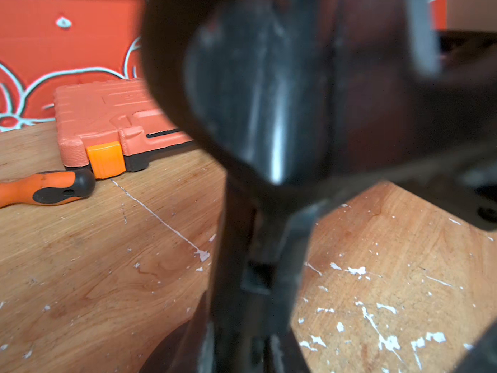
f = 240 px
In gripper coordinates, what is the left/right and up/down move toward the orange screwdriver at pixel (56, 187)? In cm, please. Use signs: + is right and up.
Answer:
(-18.5, -4.1)
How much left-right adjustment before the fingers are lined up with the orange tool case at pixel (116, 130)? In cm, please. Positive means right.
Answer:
-14.4
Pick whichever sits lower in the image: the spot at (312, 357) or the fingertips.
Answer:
the spot at (312, 357)
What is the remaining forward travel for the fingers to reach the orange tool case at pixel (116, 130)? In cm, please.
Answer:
20.8
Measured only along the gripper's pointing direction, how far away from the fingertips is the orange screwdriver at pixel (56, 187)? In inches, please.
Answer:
5.8
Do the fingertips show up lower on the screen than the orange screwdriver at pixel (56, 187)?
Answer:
yes
